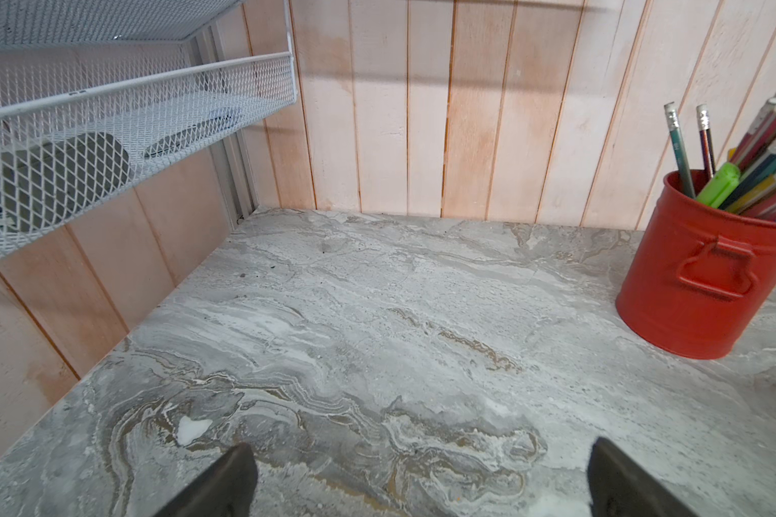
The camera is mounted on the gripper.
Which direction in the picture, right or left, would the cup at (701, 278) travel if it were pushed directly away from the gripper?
Right.

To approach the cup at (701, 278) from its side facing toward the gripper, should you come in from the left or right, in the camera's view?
Left.

